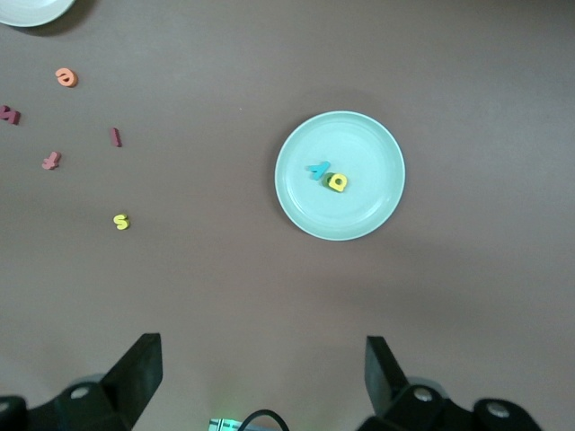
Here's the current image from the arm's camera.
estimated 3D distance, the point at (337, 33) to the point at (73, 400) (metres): 0.535
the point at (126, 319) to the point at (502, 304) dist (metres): 0.668
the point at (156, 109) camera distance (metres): 0.536
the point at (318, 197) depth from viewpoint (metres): 0.560
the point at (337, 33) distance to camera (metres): 0.507
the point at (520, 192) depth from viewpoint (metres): 0.556
